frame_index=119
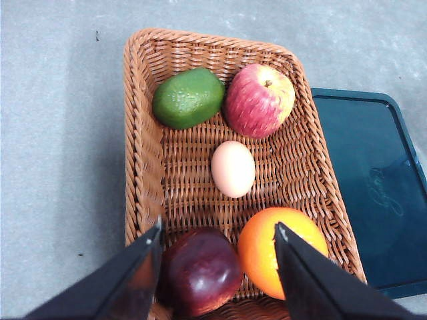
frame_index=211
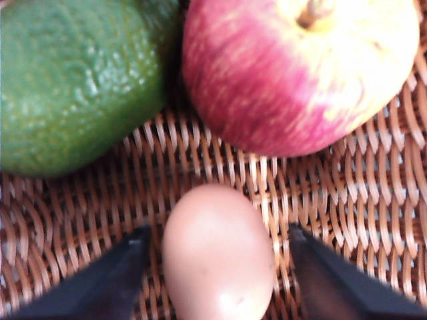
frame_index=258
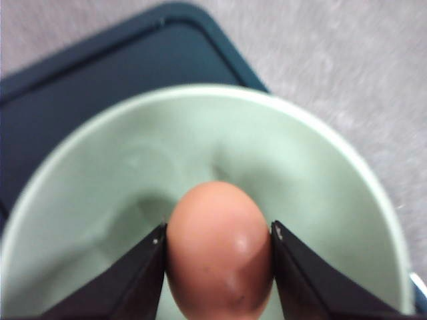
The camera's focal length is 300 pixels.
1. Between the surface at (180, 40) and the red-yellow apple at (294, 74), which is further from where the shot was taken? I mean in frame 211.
The surface at (180, 40).
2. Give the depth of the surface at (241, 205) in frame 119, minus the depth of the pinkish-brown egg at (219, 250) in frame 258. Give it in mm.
218 millimetres.
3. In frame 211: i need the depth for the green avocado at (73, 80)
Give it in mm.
84 millimetres.
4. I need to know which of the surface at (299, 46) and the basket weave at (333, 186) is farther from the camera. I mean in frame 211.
The basket weave at (333, 186).
